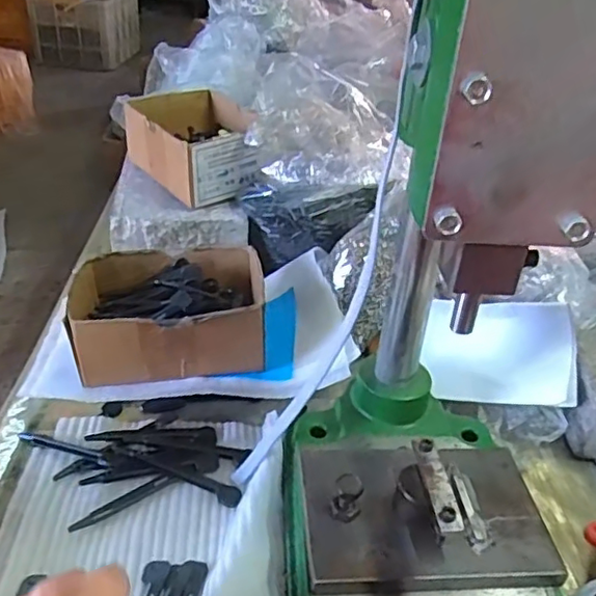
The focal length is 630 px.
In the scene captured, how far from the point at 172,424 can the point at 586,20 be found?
1.310 feet

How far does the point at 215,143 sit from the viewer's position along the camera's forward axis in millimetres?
631

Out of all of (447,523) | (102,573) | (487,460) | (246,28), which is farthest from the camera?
(246,28)

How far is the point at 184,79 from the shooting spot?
1.043 meters

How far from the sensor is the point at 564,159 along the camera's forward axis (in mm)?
258

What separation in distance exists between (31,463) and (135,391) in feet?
0.314

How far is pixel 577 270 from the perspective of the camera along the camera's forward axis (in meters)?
0.565

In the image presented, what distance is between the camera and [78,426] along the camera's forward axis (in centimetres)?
50.0

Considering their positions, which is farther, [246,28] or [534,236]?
[246,28]

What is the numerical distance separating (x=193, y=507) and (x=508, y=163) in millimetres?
319

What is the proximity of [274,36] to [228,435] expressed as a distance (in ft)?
3.068

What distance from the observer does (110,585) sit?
302 millimetres

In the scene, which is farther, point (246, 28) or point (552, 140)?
point (246, 28)

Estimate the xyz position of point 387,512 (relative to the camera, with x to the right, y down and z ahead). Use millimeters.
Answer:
(56, 135, 398)

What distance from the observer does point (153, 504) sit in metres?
0.447

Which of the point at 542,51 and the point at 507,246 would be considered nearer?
the point at 542,51

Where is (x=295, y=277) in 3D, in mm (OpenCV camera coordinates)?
(-3, -20, 635)

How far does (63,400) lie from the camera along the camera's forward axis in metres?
0.521

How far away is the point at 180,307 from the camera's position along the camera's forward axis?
0.545m

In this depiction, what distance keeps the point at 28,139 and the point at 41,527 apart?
6.996 ft

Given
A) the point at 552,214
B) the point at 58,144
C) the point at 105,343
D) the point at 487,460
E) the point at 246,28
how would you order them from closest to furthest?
the point at 552,214
the point at 487,460
the point at 105,343
the point at 246,28
the point at 58,144

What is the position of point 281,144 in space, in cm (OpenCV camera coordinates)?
(-1.6, -15.4, 63.9)

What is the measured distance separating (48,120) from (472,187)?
93.55 inches
